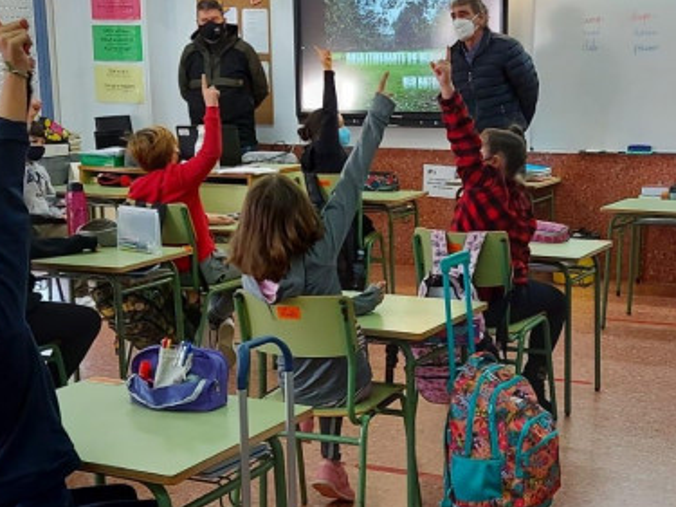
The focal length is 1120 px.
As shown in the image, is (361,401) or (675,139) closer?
(361,401)

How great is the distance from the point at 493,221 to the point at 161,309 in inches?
67.6

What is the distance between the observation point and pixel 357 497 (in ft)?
11.7

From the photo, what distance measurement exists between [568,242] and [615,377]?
2.37ft

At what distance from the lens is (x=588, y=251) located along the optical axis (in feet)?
15.1

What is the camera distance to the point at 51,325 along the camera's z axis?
430 cm

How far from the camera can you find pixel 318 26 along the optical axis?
833 cm

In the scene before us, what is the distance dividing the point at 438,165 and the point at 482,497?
15.1ft

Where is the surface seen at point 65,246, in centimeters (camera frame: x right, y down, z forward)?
(-108, -2, 460)

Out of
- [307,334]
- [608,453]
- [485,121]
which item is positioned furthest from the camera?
[485,121]

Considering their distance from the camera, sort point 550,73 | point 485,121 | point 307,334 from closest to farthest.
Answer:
point 307,334 → point 485,121 → point 550,73

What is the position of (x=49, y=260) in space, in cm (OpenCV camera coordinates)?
(-113, 3, 454)

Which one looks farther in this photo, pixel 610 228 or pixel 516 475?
pixel 610 228

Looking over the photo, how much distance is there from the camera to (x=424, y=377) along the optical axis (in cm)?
364

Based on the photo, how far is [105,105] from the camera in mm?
9331

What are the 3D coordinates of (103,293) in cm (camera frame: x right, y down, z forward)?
(-100, 18, 493)

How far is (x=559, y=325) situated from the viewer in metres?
4.45

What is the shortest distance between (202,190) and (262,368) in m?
2.36

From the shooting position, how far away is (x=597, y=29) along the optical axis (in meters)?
7.36

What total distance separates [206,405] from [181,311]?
2588 millimetres

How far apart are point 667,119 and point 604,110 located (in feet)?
1.39

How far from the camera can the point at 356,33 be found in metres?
8.20
